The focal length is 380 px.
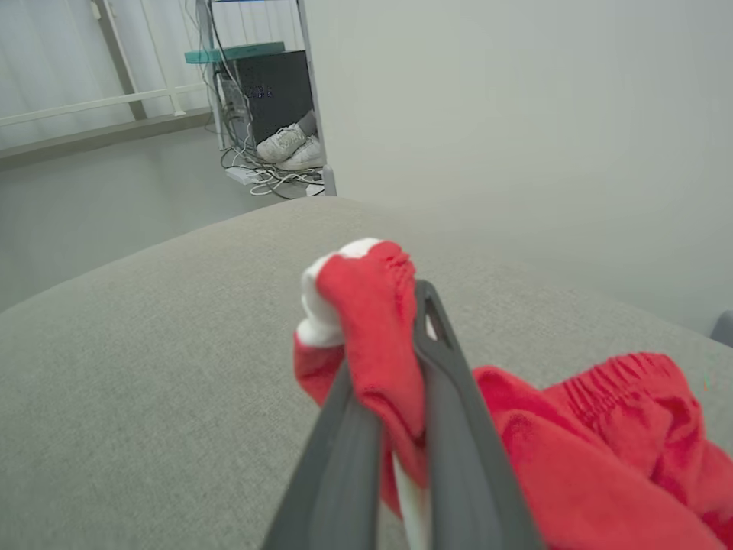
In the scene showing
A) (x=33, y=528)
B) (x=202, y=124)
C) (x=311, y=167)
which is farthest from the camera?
(x=202, y=124)

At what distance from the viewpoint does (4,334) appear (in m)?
0.377

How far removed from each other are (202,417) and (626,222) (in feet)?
1.945

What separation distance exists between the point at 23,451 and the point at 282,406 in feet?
0.576

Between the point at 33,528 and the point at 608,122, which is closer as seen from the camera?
the point at 33,528

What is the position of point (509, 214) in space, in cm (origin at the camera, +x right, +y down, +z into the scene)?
(27.0, -11.6, 68.3)

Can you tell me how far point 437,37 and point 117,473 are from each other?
0.741m

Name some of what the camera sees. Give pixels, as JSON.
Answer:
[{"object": "cloth", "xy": [610, 459]}]

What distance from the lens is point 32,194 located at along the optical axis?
2139 mm

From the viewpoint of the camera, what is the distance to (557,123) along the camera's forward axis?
1.795 feet

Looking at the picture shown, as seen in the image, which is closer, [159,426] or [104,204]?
[159,426]

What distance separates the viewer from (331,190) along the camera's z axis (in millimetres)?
1144

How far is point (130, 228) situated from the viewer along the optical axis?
7.439ft

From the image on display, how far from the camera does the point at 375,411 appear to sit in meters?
0.069

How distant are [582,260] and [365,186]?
1.934 feet

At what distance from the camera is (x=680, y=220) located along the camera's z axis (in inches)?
18.33

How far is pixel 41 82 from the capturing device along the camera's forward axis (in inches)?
86.45

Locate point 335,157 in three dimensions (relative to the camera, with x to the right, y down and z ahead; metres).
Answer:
(-0.087, -0.331, 1.063)
